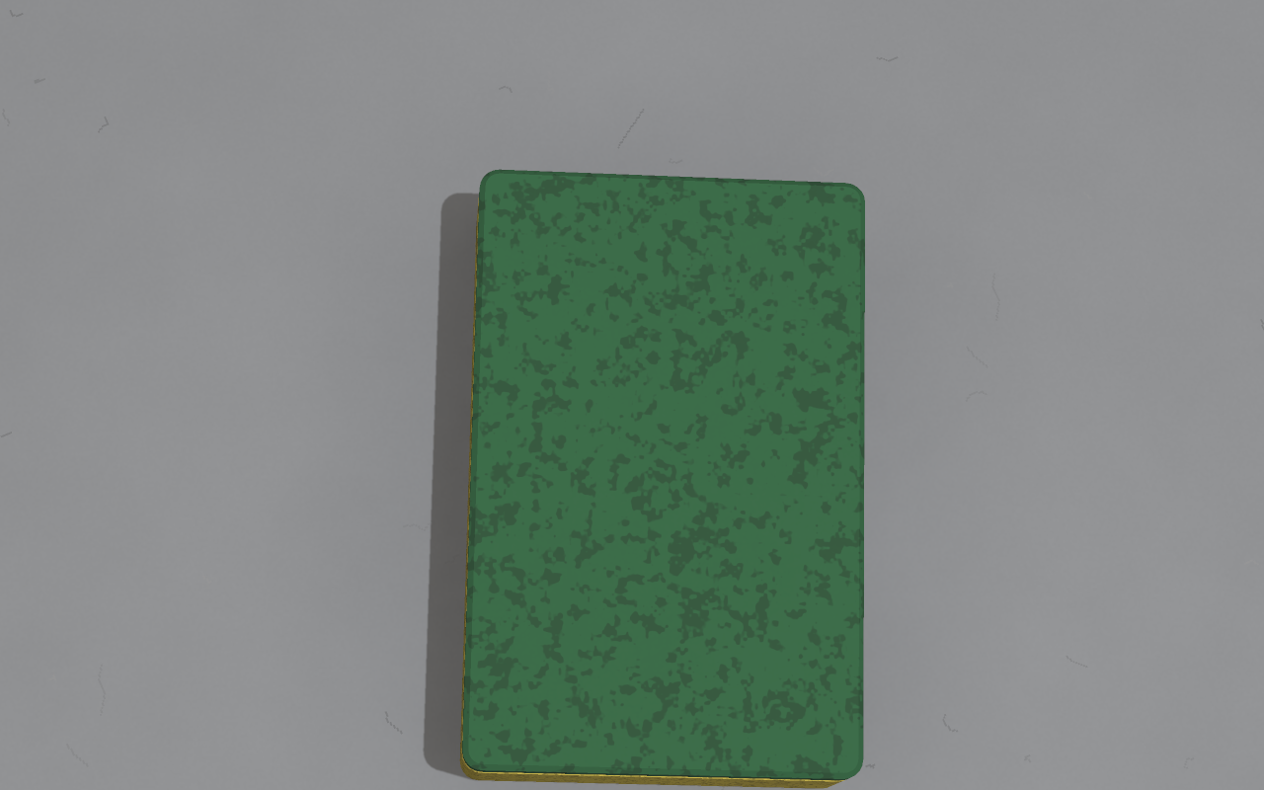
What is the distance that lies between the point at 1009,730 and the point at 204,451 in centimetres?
15.8

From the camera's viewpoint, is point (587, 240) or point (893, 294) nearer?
point (587, 240)

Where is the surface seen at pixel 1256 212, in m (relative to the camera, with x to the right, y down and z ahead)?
(0.121, -0.035, 0.557)

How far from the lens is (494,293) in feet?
1.68

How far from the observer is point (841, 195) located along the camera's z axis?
0.52 meters

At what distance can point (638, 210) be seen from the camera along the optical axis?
1.695 ft

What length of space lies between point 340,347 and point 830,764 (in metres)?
0.12

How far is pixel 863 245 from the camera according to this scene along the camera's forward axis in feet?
1.70

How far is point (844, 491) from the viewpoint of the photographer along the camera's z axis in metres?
0.51

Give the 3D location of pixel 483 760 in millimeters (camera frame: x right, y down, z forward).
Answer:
(-26, 63, 495)

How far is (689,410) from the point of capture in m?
0.51

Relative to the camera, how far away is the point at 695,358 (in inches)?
20.16

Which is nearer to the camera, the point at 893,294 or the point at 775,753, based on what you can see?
the point at 775,753

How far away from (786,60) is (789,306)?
6.4 centimetres

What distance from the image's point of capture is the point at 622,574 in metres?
0.50

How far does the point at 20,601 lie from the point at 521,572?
3.76 inches

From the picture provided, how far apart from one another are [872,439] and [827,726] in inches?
2.59

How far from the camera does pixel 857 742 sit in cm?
50.1

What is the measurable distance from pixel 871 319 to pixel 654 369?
2.21 inches

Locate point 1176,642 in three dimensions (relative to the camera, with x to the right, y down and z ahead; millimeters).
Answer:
(102, 46, 540)
